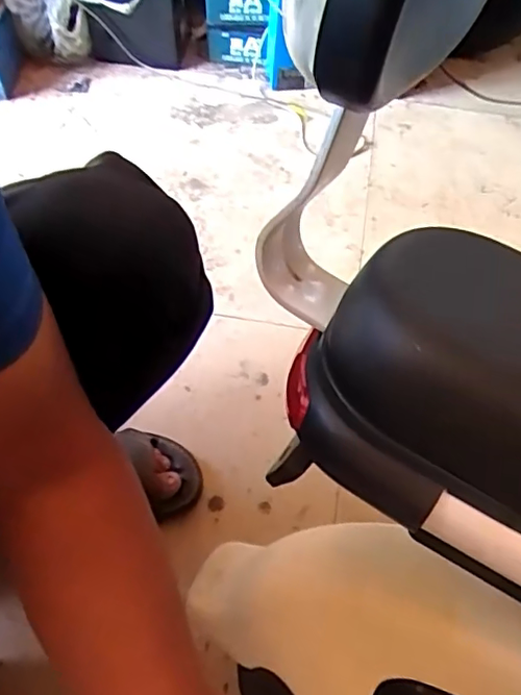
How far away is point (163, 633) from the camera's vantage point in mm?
369

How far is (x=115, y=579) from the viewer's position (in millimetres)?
369

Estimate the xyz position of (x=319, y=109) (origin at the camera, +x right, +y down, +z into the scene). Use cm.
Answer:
(11.9, -47.8, 117.9)

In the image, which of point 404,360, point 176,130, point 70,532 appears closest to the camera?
point 404,360

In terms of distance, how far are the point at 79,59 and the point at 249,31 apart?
368 millimetres

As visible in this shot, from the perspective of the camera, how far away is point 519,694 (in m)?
0.363

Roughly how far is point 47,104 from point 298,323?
2.407 ft

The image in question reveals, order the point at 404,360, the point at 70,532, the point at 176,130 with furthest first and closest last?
the point at 176,130, the point at 70,532, the point at 404,360

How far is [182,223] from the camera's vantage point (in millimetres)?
417

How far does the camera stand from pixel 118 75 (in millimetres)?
1248

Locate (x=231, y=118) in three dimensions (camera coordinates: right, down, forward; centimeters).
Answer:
(-5.7, -46.2, 118.3)

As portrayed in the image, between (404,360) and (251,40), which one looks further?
(251,40)

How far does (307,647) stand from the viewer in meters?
0.424

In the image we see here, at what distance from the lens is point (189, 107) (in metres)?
1.181

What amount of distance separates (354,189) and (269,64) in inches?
13.67

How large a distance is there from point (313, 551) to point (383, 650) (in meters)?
0.092

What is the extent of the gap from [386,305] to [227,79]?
3.655 feet

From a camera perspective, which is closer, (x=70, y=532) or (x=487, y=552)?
(x=487, y=552)

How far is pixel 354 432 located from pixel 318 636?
0.223 meters

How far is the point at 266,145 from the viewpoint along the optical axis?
1143 millimetres

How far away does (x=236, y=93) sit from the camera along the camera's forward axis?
1.223m

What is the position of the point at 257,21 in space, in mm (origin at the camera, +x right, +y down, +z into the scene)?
(-5, -646, 1160)
